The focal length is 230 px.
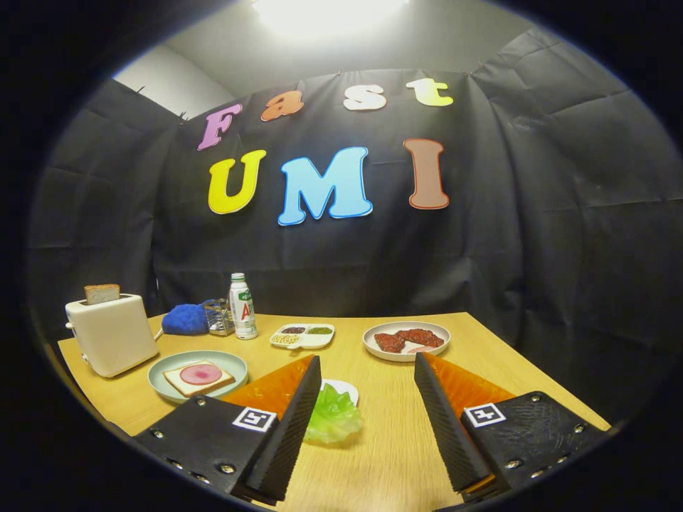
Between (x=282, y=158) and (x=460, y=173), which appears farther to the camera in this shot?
(x=282, y=158)

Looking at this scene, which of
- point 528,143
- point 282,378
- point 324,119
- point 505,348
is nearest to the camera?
point 282,378

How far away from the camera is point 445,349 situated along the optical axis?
431 mm

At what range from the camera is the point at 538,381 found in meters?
0.212

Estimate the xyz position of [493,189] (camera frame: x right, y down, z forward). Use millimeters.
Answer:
(517, -272, 634)

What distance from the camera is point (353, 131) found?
0.753 metres

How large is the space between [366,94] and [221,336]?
1.169 meters

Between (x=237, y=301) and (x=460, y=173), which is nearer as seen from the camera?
(x=237, y=301)

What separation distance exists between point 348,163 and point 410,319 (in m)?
0.640

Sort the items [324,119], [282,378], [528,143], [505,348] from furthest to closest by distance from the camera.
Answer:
[324,119], [528,143], [505,348], [282,378]

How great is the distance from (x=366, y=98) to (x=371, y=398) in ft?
3.696

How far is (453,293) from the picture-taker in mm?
709

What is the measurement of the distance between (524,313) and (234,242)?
113.2 centimetres

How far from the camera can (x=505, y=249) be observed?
0.622 metres

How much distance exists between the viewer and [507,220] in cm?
61.3

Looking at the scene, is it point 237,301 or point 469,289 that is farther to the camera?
point 469,289

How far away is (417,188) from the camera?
0.714 meters

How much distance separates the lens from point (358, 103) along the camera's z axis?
751 millimetres

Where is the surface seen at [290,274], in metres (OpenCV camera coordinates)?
(-0.183, 0.076, 0.807)

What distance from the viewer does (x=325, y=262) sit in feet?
2.563

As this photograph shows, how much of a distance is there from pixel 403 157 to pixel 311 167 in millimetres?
336

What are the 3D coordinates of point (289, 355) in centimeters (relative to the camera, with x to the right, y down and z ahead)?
(-12.8, 26.3, 47.6)

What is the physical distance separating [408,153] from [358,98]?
401 mm
